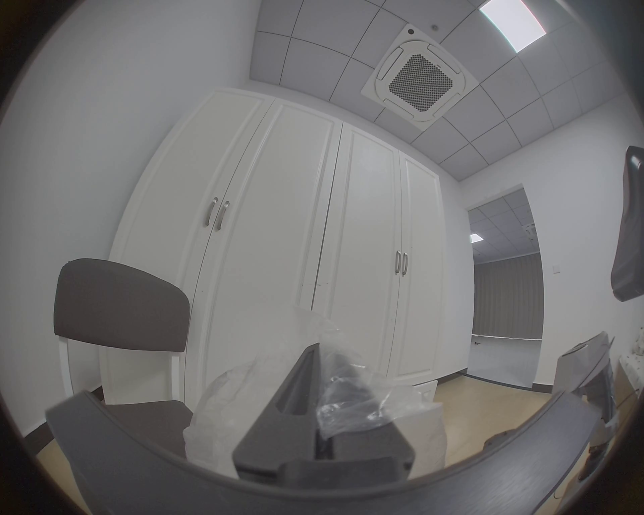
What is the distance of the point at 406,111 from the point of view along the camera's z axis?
1488mm

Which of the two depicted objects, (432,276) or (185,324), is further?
(432,276)

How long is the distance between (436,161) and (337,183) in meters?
2.43

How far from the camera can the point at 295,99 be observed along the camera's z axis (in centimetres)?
143.7

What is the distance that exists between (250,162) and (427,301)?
1.05 meters

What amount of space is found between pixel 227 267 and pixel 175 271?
183mm

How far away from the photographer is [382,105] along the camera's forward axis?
4.885 feet

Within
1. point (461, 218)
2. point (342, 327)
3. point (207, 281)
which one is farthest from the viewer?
point (461, 218)

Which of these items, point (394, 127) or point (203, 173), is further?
point (394, 127)

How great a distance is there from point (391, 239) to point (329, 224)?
316mm

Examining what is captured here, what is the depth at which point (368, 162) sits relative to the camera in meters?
0.82

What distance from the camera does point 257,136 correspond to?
0.64m

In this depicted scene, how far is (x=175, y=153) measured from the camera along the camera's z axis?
50.9 centimetres

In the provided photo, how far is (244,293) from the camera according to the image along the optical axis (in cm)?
53.6

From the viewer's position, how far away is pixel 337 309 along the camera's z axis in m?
0.64

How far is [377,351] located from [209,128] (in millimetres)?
1219

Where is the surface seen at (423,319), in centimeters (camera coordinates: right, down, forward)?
(51.5, 30.8, 78.0)

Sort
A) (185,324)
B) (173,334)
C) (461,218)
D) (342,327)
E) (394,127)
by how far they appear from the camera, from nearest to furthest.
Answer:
(173,334) → (185,324) → (342,327) → (394,127) → (461,218)

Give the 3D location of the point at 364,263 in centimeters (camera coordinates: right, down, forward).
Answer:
(17.5, 2.1, 70.8)

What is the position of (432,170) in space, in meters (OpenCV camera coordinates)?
(1.544, -1.223, 2.019)

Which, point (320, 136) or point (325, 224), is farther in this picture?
point (320, 136)

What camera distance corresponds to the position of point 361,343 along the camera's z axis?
0.64m

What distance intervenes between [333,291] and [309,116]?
2.902 ft
